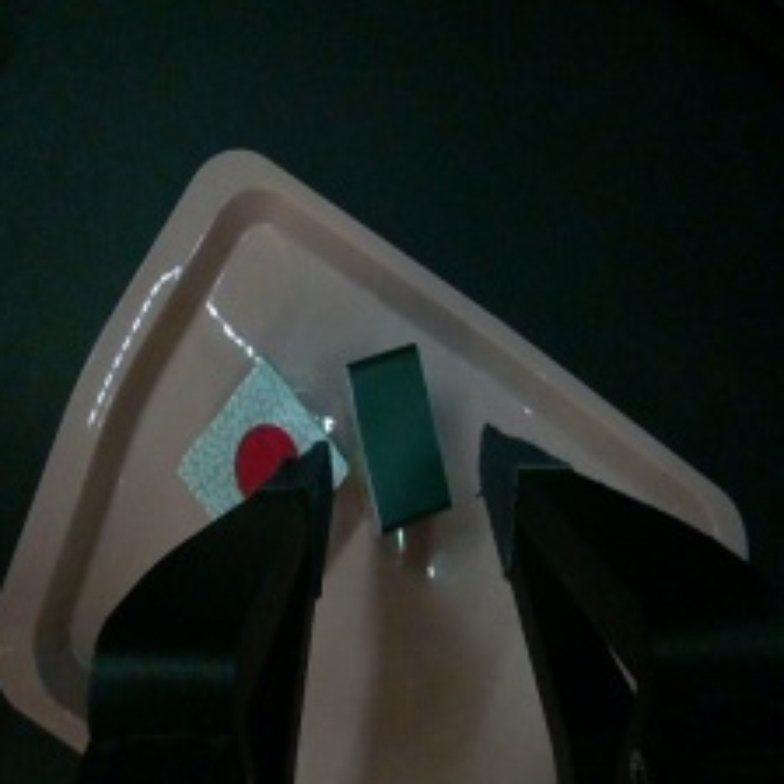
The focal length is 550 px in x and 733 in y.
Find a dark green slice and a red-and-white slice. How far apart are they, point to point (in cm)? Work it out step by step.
Dark green slice: at (393, 432), depth ~ 15.1 cm
Red-and-white slice: at (253, 467), depth ~ 16.0 cm
Offset in the image plane ~ 4.1 cm
Depth offset = 16.0 - 15.1 = 0.9 cm
Distance = sqrt(offset in the image plane**2 + depth offset**2) = sqrt(4.1**2 + 0.9**2) = 4.2 cm
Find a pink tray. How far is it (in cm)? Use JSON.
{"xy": [194, 320], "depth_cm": 18.3}
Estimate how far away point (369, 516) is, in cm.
17.8
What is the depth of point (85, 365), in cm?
17.0
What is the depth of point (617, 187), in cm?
21.2
